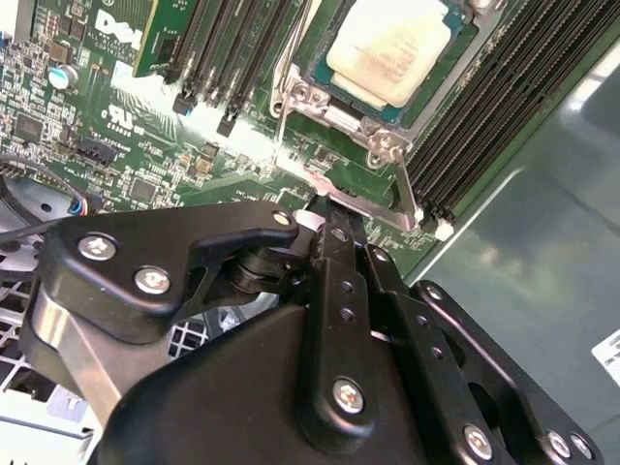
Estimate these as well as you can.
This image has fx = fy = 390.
how far between the spot at x=440, y=162 and the silvery cpu cover seen at x=349, y=121

5.3cm

how far between the spot at x=229, y=232 and the spot at x=587, y=62

18.6cm

how far between the spot at x=479, y=186 and the spot at x=242, y=262

15.3cm

how far between the spot at x=279, y=42 and the spot at x=590, y=60

14.3cm

